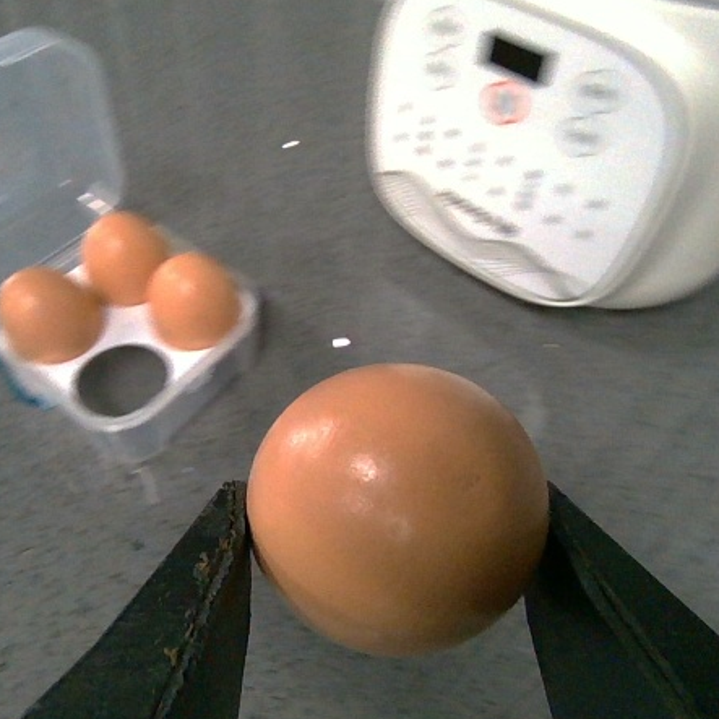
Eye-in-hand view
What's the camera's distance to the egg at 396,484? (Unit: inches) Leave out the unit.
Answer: 3.1
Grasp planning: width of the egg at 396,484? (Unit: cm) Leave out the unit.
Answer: 3.9
